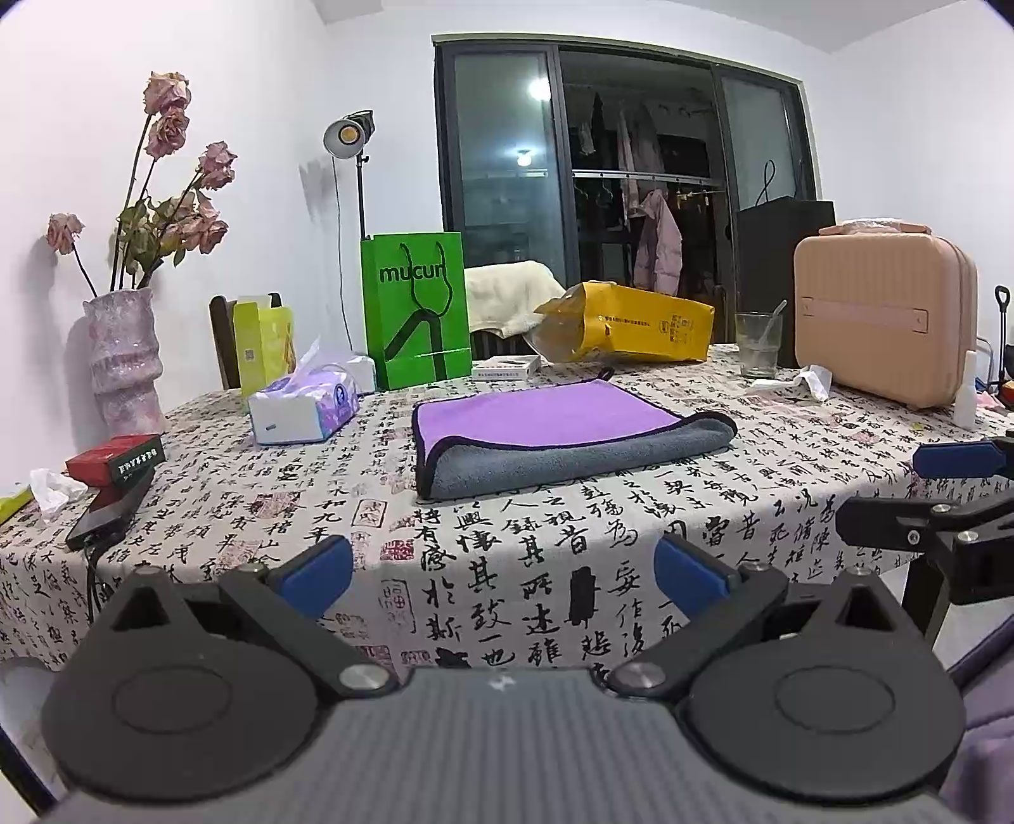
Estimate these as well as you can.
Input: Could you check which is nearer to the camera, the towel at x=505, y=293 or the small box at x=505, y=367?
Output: the small box
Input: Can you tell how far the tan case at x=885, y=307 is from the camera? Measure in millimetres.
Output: 469mm
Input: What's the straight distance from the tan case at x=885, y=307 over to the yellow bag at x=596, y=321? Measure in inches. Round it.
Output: 18in
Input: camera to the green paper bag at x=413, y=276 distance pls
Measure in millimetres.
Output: 789mm
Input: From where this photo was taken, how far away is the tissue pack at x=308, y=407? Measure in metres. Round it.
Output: 0.51m
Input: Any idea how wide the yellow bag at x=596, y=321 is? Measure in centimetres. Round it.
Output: 12cm
